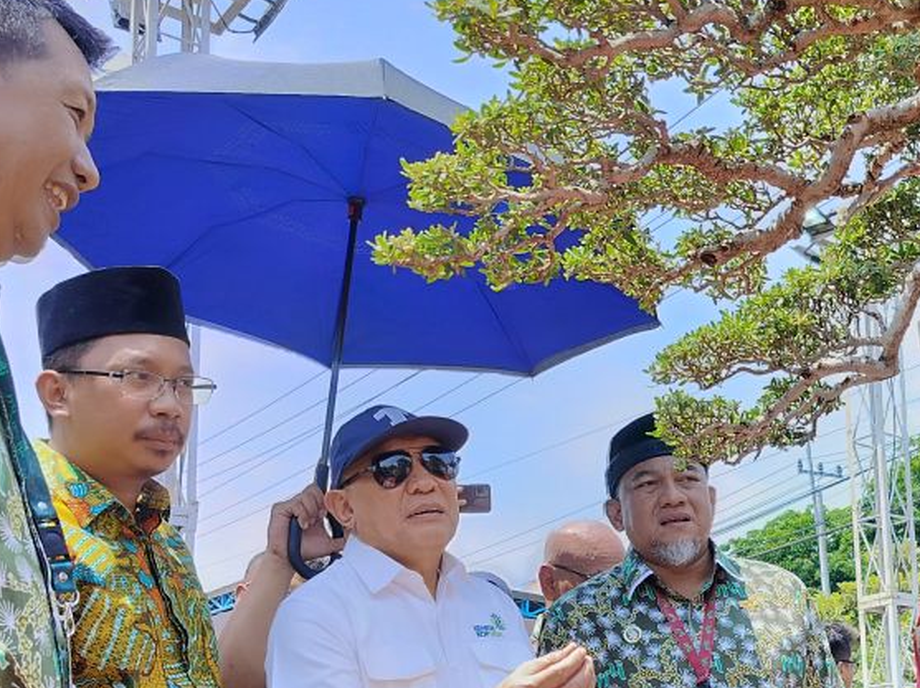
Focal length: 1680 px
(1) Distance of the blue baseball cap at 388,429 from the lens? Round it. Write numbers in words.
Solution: two hundred forty-two centimetres
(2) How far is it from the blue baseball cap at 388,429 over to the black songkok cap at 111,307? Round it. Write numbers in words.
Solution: forty-one centimetres
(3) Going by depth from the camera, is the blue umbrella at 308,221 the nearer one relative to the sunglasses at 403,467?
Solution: no
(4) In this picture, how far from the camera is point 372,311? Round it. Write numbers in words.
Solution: three hundred sixty centimetres
